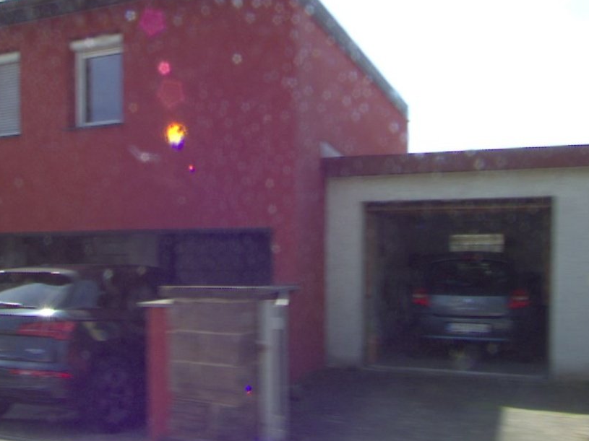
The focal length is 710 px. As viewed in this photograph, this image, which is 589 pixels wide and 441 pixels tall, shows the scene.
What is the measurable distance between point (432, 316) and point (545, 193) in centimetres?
225

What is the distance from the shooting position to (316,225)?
8.99 meters

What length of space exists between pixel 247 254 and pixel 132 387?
13.4ft

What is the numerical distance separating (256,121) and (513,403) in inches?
162

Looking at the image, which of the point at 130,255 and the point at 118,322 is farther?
the point at 130,255

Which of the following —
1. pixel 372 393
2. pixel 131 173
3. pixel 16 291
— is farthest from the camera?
pixel 131 173

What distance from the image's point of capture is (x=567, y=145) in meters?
8.34

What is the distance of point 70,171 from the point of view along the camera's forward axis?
30.9 ft

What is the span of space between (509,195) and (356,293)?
2.17 meters

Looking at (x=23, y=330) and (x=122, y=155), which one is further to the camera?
(x=122, y=155)

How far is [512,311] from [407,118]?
22.9ft

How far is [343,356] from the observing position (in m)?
9.39

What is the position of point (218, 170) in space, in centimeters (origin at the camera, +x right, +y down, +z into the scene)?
(-94, -58, 861)

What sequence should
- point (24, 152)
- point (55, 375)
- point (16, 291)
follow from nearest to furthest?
point (55, 375)
point (16, 291)
point (24, 152)

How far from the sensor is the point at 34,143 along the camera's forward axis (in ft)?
31.8

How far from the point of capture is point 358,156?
11.3 metres

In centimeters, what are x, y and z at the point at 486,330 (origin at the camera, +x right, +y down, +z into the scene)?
(254, 142, 979)

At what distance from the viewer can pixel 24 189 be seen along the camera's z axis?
9710mm

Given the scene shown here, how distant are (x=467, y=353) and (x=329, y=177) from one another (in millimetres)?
3597

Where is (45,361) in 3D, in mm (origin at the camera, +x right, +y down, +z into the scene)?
(-2243, 1222, 6125)

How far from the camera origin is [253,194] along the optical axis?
843 cm

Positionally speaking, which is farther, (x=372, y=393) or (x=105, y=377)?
(x=372, y=393)

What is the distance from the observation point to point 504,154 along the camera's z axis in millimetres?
8626
